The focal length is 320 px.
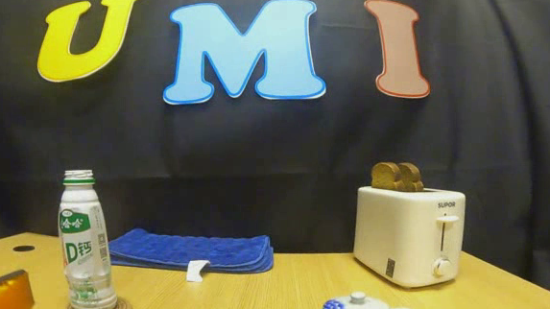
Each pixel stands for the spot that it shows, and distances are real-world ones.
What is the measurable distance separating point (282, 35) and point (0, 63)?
34.59 inches

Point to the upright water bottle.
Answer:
(84, 241)

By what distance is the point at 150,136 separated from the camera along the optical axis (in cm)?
65.8

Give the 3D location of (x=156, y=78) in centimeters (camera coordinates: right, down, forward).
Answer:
(-27.3, -21.2, 66.6)

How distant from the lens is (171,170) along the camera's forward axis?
2.152ft

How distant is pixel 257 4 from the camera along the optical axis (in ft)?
2.314

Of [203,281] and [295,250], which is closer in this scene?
[203,281]

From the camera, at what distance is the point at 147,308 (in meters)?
0.327

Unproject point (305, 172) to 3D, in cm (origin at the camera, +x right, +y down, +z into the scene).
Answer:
(6.7, 4.3, 66.1)

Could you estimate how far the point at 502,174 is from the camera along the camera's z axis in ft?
1.858

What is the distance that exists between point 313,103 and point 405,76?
0.256 metres

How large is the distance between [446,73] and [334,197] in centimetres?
48.2

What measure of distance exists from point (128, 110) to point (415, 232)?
2.161ft

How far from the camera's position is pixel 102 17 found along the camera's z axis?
0.683 m

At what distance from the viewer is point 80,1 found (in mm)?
690

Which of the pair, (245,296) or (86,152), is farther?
(86,152)

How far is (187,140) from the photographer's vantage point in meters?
0.657

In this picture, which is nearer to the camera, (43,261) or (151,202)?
(43,261)
